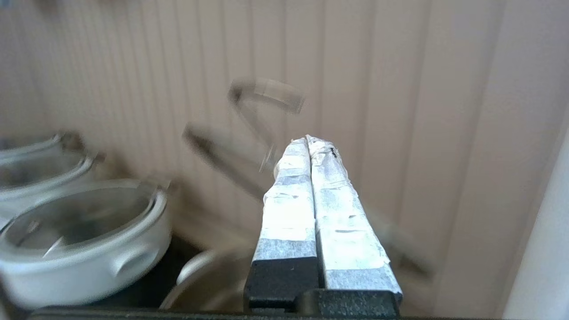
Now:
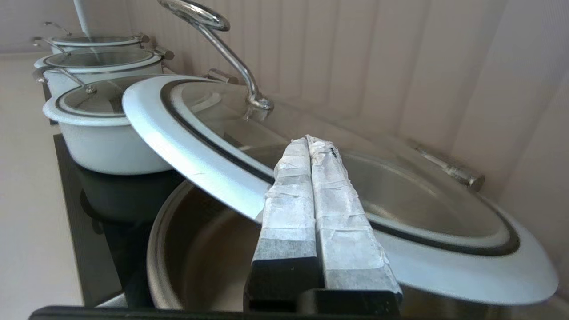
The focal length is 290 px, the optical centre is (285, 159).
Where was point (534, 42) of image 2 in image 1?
[385, 165]
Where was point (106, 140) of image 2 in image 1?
[61, 275]
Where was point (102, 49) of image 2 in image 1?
[21, 158]
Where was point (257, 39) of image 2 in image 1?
[191, 146]
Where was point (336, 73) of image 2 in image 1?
[264, 176]
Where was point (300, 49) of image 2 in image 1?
[231, 157]
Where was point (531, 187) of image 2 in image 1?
[408, 252]
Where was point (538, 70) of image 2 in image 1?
[392, 182]
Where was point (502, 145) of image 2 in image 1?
[386, 226]
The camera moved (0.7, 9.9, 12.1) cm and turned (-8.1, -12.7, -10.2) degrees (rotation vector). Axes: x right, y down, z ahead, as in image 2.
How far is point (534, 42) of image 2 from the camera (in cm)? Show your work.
Same point in image 1: (385, 165)
Lens distortion: small
With the camera's turn undone = (385, 165) rotated by (8.1, 12.7, 10.2) degrees = (465, 148)
Shift in y = 148 - 42 = 106 px
Pixels from centre = 148 - 159 = -11 px
Depth = (focal length · move down - pixels from centre · move ahead) / shift = (290 · 9.9 - (-11) · 12.1) / 106 = (2871 - (-133.1)) / 106 = 3004.1 / 106 = 28.3 cm
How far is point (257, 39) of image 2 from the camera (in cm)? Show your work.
Same point in image 1: (191, 146)
Lens distortion: small
With the camera's turn undone = (191, 146) rotated by (8.1, 12.7, 10.2) degrees = (264, 95)
Shift in y = 95 - 39 = 56 px
Pixels from centre = 95 - 159 = -64 px
Depth = (focal length · move down - pixels from centre · move ahead) / shift = (290 · 9.9 - (-64) · 12.1) / 56 = (2871 - (-774.4)) / 56 = 3645.4 / 56 = 65.1 cm
